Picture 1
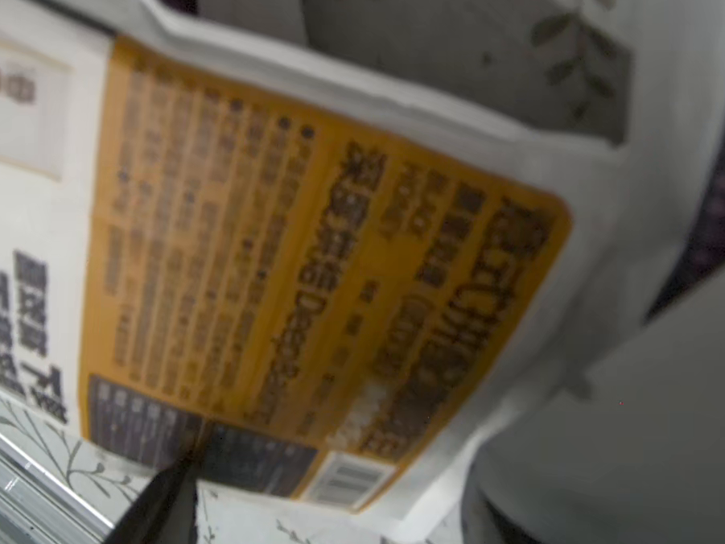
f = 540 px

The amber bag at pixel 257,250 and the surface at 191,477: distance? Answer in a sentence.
I get 2 in.

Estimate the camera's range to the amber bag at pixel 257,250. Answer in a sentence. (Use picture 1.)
It's roughly 3 in from the lens.

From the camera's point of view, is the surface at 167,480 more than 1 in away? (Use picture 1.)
yes

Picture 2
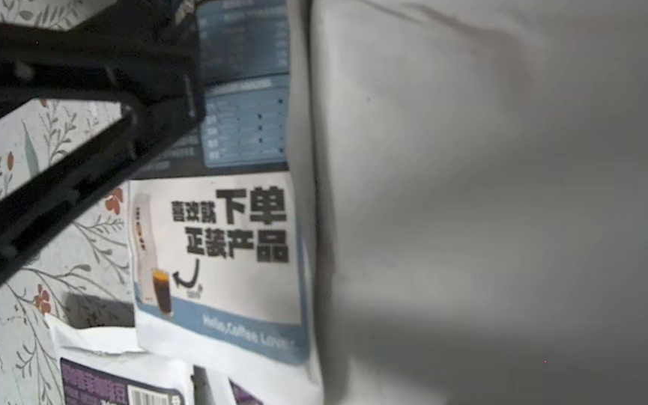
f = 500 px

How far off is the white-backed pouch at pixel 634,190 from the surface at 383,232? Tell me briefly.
Best guess: 2 in.

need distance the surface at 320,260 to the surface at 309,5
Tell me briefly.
2 in or so.

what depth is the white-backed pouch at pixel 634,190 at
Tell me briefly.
About 4 in.

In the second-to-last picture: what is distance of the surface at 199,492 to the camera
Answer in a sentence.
I'd estimate 6 in.

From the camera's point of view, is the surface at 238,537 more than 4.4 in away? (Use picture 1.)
yes

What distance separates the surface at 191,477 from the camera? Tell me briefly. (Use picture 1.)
Roughly 4 in.

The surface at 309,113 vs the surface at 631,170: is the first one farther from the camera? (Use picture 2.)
yes

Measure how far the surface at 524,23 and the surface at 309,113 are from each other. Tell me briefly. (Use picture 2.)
Approximately 2 in.

